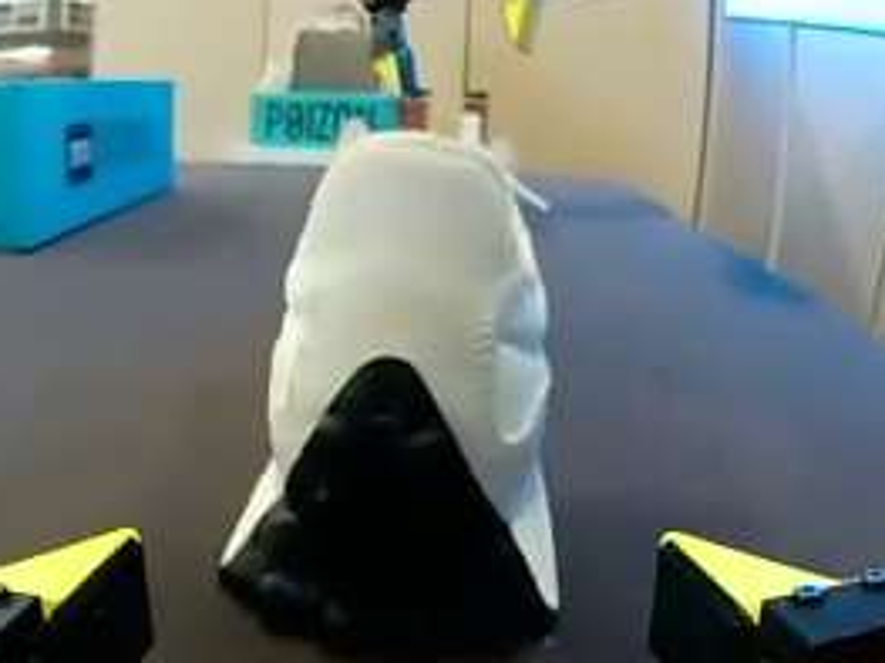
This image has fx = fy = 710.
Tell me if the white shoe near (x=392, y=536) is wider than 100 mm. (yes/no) no
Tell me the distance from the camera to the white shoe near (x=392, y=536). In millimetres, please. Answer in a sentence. The image puts the white shoe near (x=392, y=536) at a depth of 151 mm.
